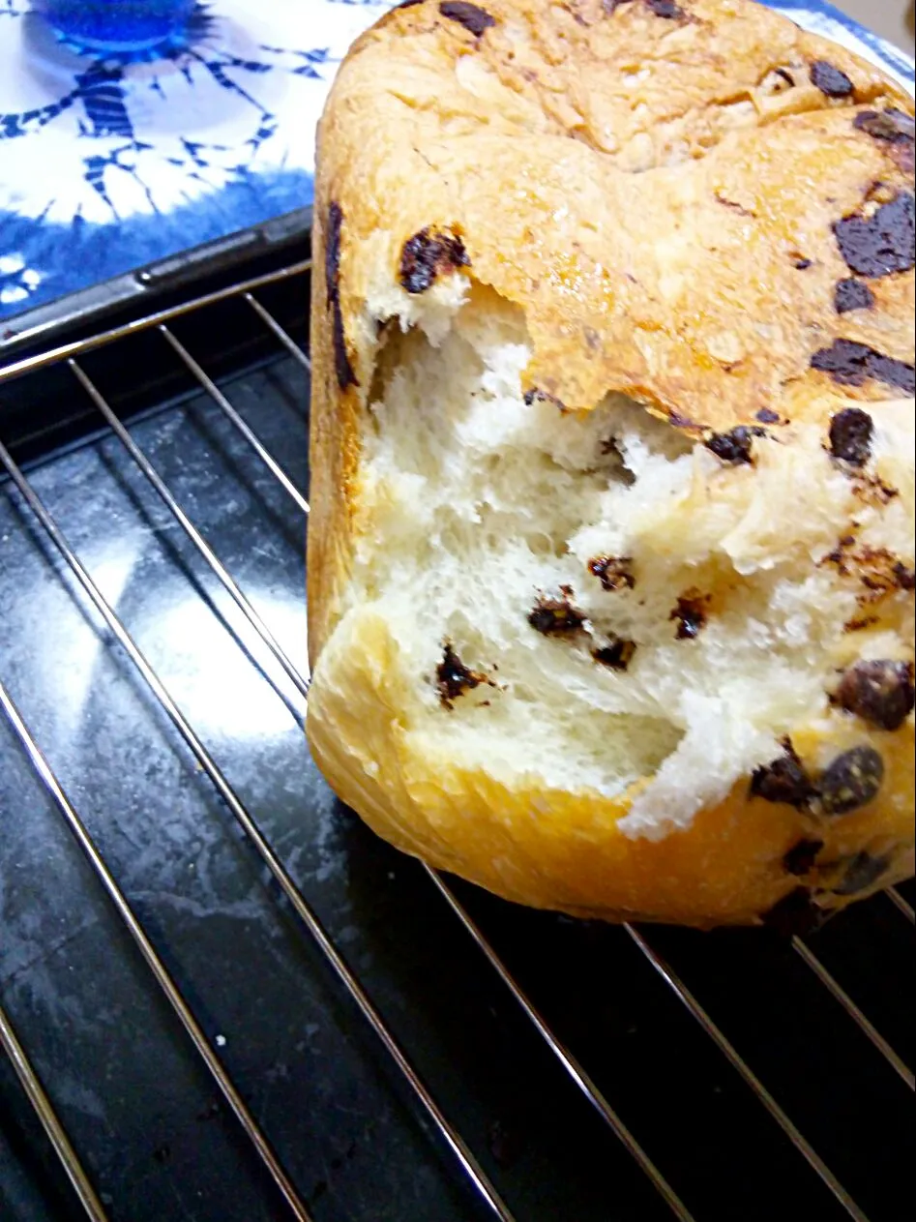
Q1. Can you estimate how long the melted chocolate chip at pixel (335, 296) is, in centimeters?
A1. 3.0 centimeters

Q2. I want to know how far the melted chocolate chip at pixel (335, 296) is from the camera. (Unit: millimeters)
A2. 230 millimeters

